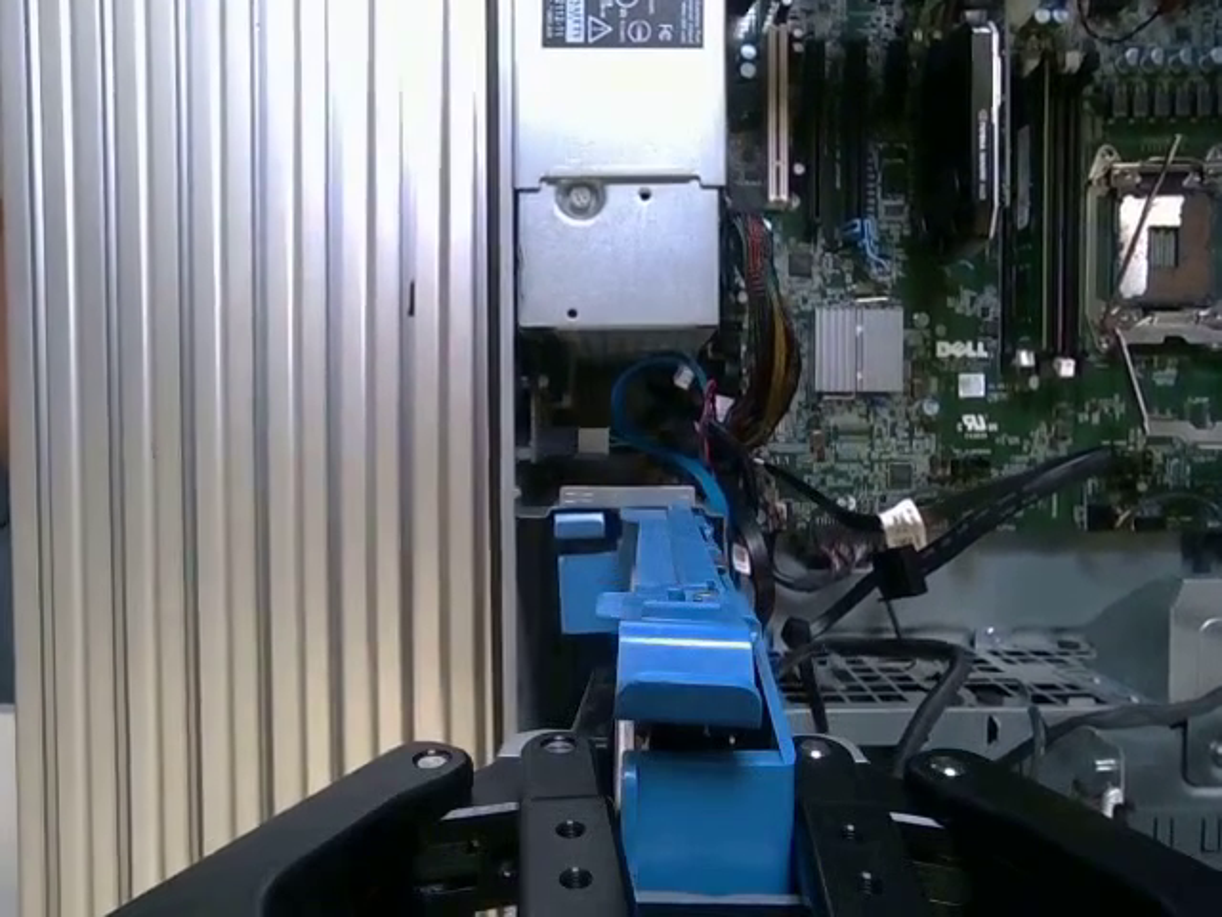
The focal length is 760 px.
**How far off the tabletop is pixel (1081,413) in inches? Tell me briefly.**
Its height is 0.7 in.

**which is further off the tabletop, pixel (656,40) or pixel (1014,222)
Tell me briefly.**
It's pixel (656,40).

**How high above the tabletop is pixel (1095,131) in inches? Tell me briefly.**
It's 0.8 in up.

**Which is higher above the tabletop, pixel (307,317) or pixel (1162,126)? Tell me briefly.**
It's pixel (1162,126).

